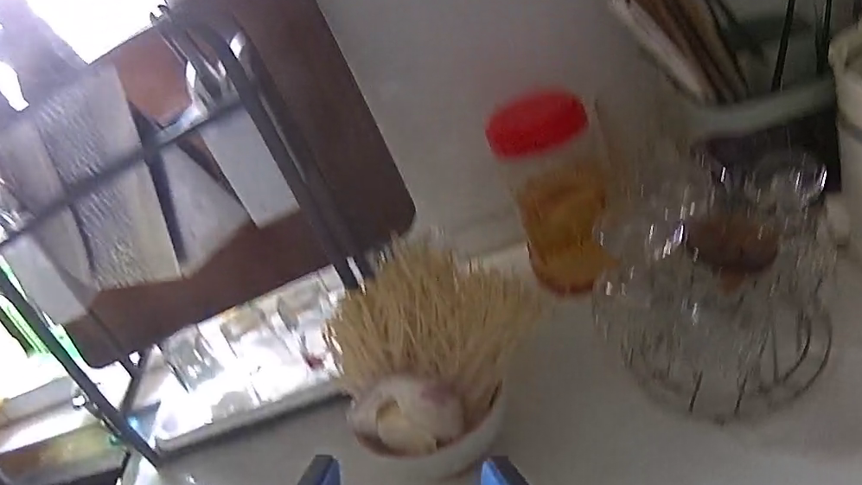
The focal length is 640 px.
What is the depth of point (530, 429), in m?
0.481
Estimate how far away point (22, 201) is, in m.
0.460
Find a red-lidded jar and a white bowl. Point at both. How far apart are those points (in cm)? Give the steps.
Red-lidded jar: pixel (544, 140), depth ≈ 51.1 cm
White bowl: pixel (457, 456), depth ≈ 42.2 cm
Gap in the image plane ≈ 25.4 cm
Depth gap = 51.1 - 42.2 = 8.9 cm
Straight-line distance = √(gap in the image plane² + depth gap²) = √(25.4² + 8.9²) = 26.9 cm
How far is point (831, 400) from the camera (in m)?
0.376
